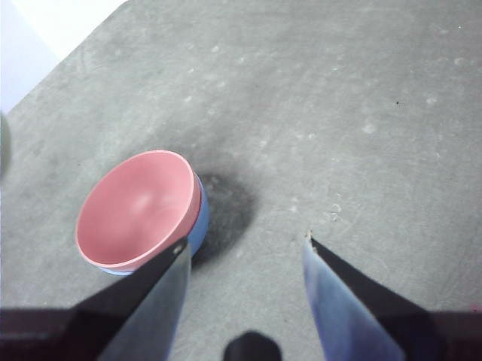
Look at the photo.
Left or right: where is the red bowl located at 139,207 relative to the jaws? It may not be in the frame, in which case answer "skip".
left
